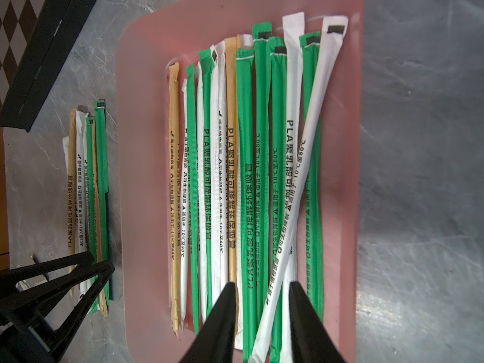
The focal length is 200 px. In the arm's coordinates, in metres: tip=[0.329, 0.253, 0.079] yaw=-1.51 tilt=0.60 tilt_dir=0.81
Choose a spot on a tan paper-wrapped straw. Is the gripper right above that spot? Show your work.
Tan paper-wrapped straw: pixel (172, 70)
Where the gripper would land: (298, 250)
Gap right in the image ≈ -0.125 m
Gap up in the image ≈ 0.142 m
Image right, in the arm's axes = (cos(yaw), sin(yaw)) = (cos(-1.51), sin(-1.51)) = (0.061, -0.998)
Image up, in the arm's axes = (-sin(yaw), cos(yaw)) = (0.998, 0.061)
Move = gap right × image right + gap up × image up = -0.125 × (0.061, -0.998) + 0.142 × (0.998, 0.061) = (0.134, 0.133) m
New position = tip + move = (0.329, 0.253) + (0.134, 0.133) = (0.463, 0.386) m
Length of the move = √(0.134² + 0.133²) = 0.189 m
Lined up (within 0.02 m)? 0.189 ≥ 0.02, so no
